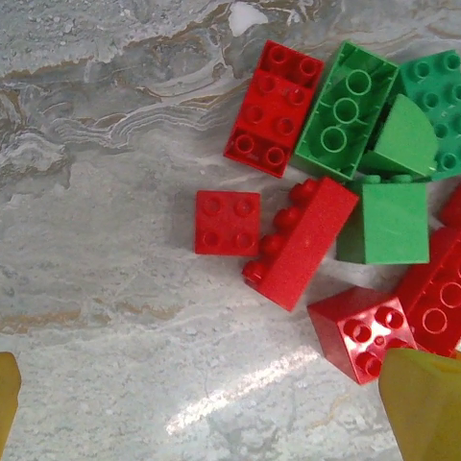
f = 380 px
**Looking at this shot, is the green brick seen at (431,81) on the right side of the fingertips?**
Yes.

**Please indicate whether the red lego seen at (307,226) is to the right or left of the gripper jaws in the image.**
Right.

**The green lego seen at (339,125) is the destination. Which way should the green brick seen at (431,81) be pushed: left or right?**
Left.

